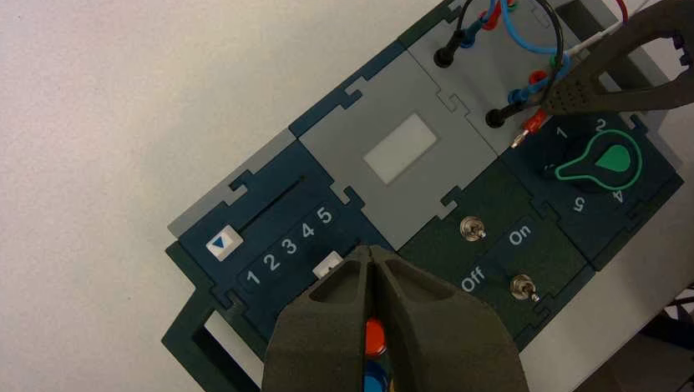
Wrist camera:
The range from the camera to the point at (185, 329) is 8.7in.
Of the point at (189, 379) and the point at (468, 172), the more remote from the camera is the point at (189, 379).
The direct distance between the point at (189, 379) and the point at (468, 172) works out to 11.0in.
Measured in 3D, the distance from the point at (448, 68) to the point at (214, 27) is 8.4in.
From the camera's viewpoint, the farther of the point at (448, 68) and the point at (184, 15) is the point at (184, 15).
